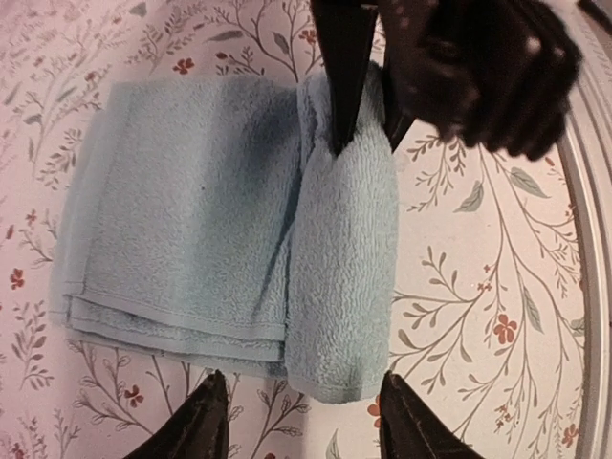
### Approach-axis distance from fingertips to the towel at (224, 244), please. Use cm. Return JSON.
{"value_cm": 8.0}

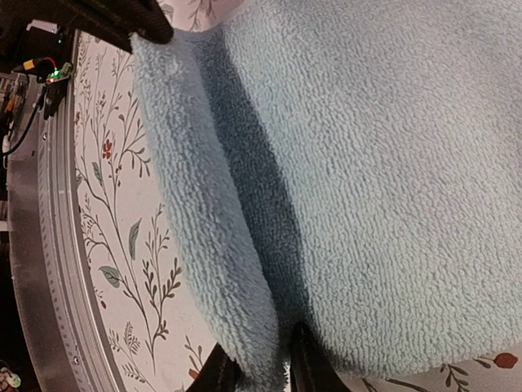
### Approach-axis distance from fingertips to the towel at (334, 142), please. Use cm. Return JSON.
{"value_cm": 2.9}

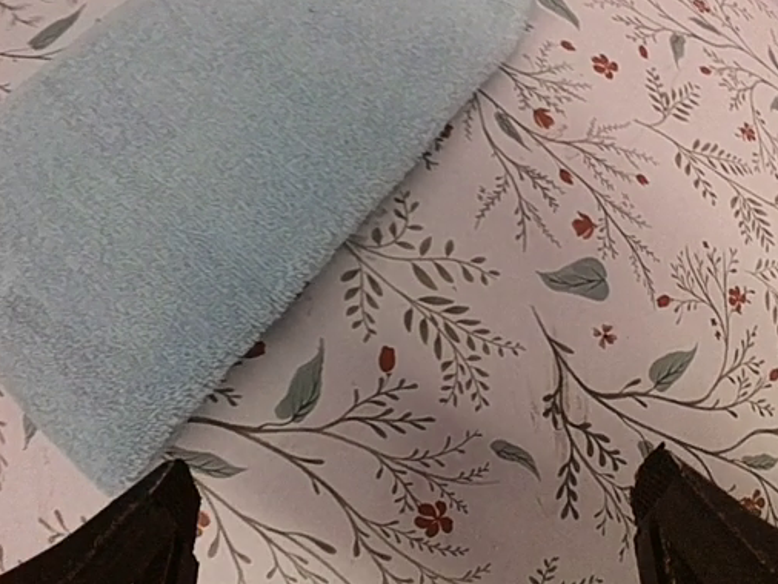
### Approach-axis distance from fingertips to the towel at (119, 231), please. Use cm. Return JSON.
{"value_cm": 10.2}

